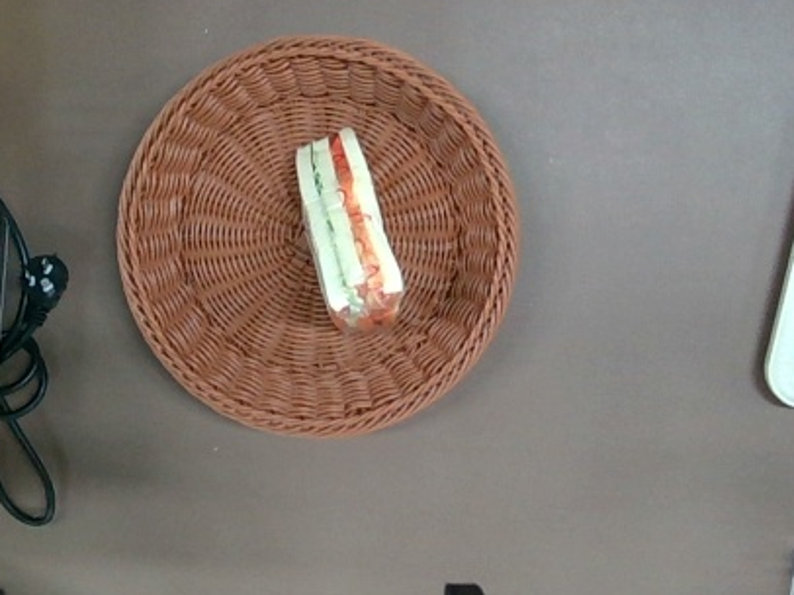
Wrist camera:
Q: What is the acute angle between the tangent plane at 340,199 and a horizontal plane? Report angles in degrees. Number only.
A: 41
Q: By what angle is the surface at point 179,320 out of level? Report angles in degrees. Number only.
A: 54
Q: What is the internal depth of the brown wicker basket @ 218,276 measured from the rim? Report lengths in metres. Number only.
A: 0.039
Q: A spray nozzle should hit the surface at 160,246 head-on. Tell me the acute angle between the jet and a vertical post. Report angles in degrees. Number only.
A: 52
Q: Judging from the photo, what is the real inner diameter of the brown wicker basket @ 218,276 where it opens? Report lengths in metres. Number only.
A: 0.271
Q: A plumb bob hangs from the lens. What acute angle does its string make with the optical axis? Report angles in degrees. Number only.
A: 9
